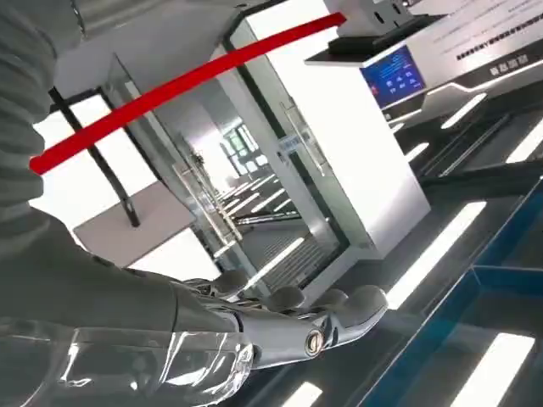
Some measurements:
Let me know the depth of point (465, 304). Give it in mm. Its depth is about 2297 mm.
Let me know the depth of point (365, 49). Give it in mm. Its depth is about 1273 mm.
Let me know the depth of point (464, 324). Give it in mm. Its depth is about 2236 mm.
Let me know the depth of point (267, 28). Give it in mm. Its depth is about 3392 mm.
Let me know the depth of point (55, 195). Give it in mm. Its depth is about 2860 mm.
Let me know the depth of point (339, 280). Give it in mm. Its depth is about 3951 mm.
